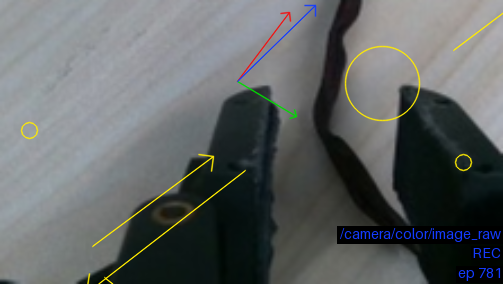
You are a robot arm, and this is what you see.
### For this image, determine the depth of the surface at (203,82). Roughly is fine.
approx. 122 mm

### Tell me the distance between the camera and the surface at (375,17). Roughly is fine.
approx. 120 mm

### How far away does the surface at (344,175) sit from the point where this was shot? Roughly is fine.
approx. 117 mm

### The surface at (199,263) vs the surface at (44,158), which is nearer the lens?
the surface at (199,263)

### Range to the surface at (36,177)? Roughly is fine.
approx. 123 mm

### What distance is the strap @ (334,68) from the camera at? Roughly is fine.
approx. 118 mm

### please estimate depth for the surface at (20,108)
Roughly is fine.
approx. 124 mm

